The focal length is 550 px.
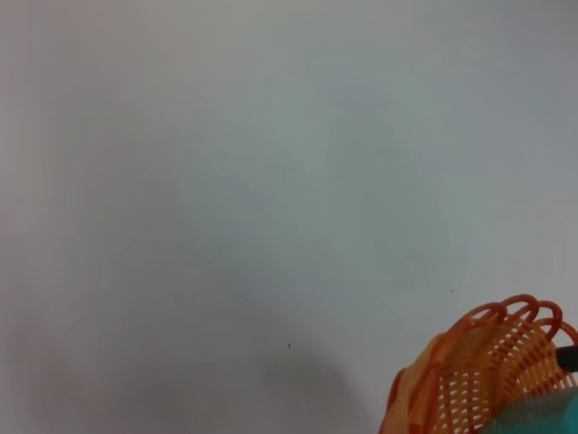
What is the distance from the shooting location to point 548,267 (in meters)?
0.388

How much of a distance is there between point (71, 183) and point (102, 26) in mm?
93

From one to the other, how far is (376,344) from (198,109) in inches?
7.04

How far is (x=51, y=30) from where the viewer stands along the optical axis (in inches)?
12.19

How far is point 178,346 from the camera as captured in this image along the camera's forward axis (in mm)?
306

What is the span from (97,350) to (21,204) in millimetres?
86

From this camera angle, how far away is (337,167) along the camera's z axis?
35.0cm

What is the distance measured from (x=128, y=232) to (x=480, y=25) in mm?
285

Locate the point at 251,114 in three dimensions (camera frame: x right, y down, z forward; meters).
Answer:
(-0.022, -0.067, 0.338)

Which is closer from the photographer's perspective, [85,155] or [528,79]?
[85,155]

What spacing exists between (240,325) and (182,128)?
119 mm

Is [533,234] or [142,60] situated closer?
[142,60]

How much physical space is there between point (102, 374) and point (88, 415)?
2.1 cm

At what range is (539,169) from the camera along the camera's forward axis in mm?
398

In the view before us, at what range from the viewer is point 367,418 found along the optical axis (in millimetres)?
333

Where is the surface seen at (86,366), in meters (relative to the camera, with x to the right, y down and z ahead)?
(-0.105, 0.075, 0.291)

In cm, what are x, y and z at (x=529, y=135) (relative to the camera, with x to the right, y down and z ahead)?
(17.3, -6.3, 39.9)

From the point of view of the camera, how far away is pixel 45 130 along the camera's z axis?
30.1cm

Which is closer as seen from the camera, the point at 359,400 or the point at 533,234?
the point at 359,400

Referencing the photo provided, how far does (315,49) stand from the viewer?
0.358 metres

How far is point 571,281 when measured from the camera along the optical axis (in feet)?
1.287
